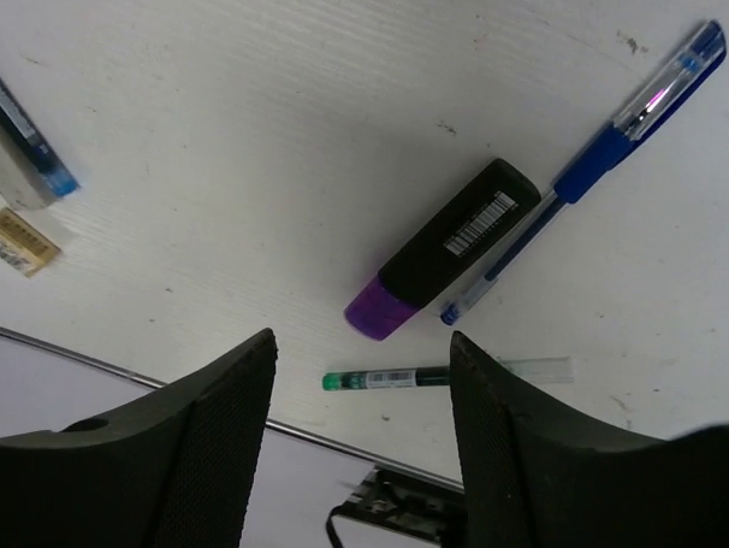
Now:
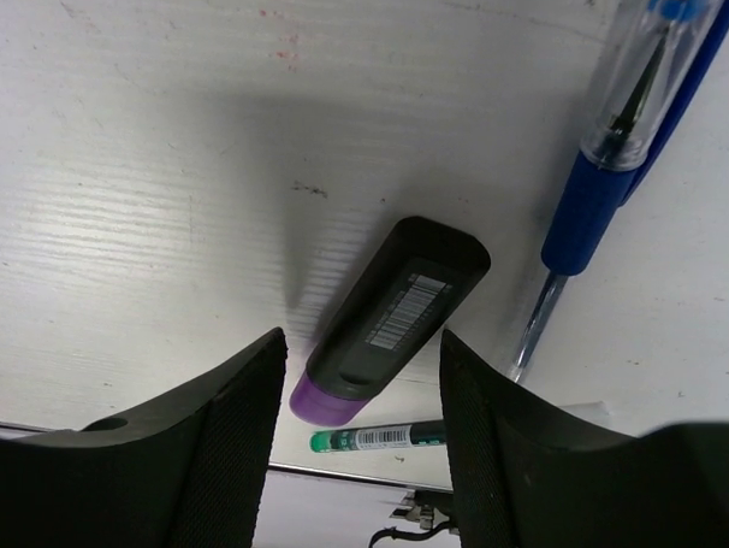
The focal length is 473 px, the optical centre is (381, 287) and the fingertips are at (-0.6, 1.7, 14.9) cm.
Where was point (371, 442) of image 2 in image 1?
[379, 380]
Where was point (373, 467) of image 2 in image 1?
[356, 428]
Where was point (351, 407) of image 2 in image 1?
[401, 314]
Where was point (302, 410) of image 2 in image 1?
[358, 317]
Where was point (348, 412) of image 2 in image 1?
[396, 322]
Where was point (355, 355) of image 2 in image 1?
[430, 257]
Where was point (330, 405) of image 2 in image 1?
[386, 311]
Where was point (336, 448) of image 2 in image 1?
[346, 386]
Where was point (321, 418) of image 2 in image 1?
[372, 327]
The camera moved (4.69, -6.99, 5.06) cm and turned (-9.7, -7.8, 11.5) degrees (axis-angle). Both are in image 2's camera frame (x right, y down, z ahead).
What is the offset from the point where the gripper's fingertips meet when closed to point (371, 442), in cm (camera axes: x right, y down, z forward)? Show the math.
Match in image 1: (379, 380)
Lens distortion: small
Corrected for the turn = (379, 380) rotated by (9.7, 7.8, -11.5) degrees = (453, 292)
Disparity in y = 292 - 442 = -150 px
Pixels from centre = 292 - 287 = 5 px
Depth = (focal length * move down - pixels from centre * move ahead) / disparity = (473 * (-6.99) - 5 * 5.06) / (-150) = (-3306.27 - 25.3) / (-150) = -3331.57 / (-150) = 22.2 cm
Right of the camera = (x - centre x) * depth / focal length = (371 - 381) * 22.2 / 473 = -0.5 cm
Down from the camera = (y - centre y) * depth / focal length = (442 - 287) * 22.2 / 473 = 7.3 cm
From the fingertips = (right, down, depth) - fingertips = (-0.5, 7.3, 22.2) - (-0.6, 1.7, 14.9) = (0.1, 5.6, 7.3) cm
Between the fingers? no
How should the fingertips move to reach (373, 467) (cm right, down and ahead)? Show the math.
Match in image 1: (356, 428)
Lens distortion: small
Corrected for the turn = (356, 428) rotated by (9.7, 7.8, -11.5) degrees = (440, 341)
Disparity in y = 341 - 467 = -126 px
Pixels from centre = 341 - 287 = 54 px
Depth = (focal length * move down - pixels from centre * move ahead) / disparity = (473 * (-6.99) - 54 * 5.06) / (-126) = (-3306.27 - 273.24) / (-126) = -3579.51 / (-126) = 28.4 cm
Right of the camera = (x - centre x) * depth / focal length = (373 - 381) * 28.4 / 473 = -0.5 cm
Down from the camera = (y - centre y) * depth / focal length = (467 - 287) * 28.4 / 473 = 10.8 cm
From the fingertips = (right, down, depth) - fingertips = (-0.5, 10.8, 28.4) - (-0.6, 1.7, 14.9) = (0.1, 9.1, 13.5) cm
Between the fingers? no
